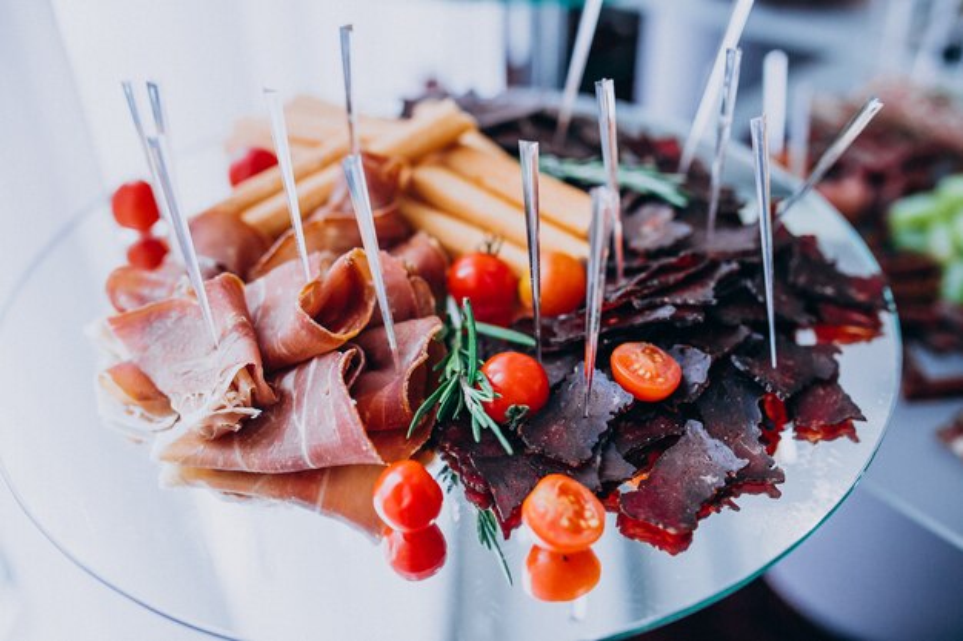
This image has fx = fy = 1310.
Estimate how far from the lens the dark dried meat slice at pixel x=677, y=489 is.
0.435 metres
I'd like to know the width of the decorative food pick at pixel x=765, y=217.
0.004 metres
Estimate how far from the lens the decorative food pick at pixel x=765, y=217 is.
0.471 metres
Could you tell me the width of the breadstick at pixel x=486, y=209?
0.015 metres
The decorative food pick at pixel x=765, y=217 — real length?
0.086 metres
